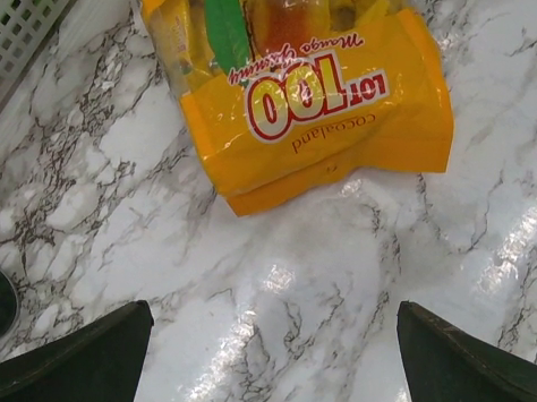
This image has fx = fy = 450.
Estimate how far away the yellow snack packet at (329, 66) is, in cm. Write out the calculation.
Real size ≈ 12.8 cm
Endpoints: (179, 99), (434, 44)
Size in the image = √((434 − 179)² + (99 − 44)²) = 261 px
Distance = focal length × real size ÷ size in the image = 450 × 12.8 ÷ 261 = 22.1 cm
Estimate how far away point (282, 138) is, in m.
0.212
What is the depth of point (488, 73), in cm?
27.2
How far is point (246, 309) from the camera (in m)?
0.276
